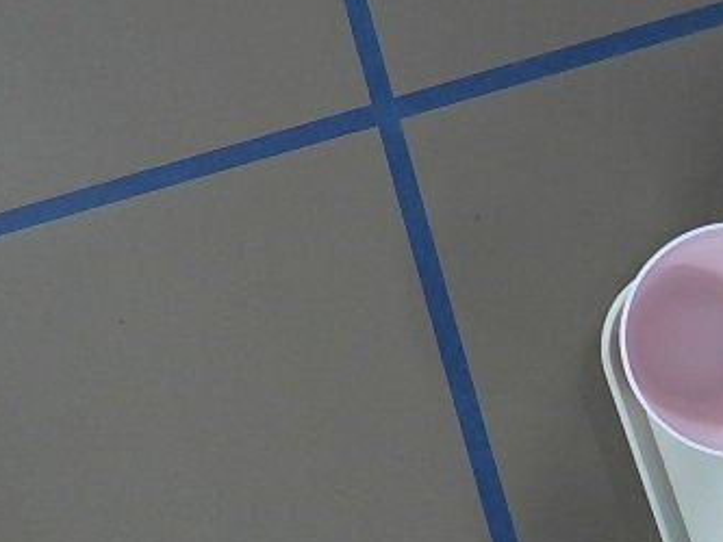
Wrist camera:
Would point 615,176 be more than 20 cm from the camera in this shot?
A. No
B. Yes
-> B. Yes
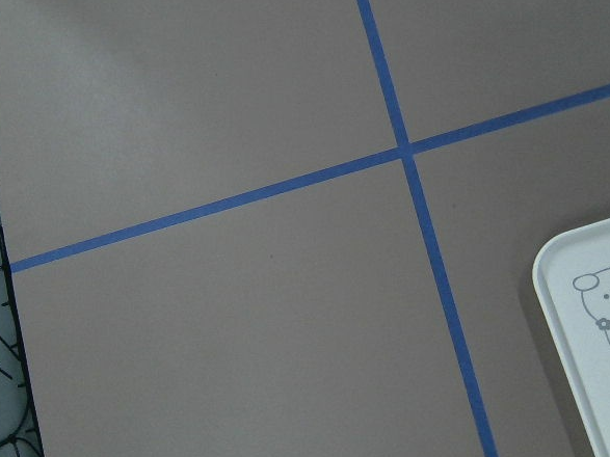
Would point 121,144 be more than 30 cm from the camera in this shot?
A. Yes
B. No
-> A. Yes
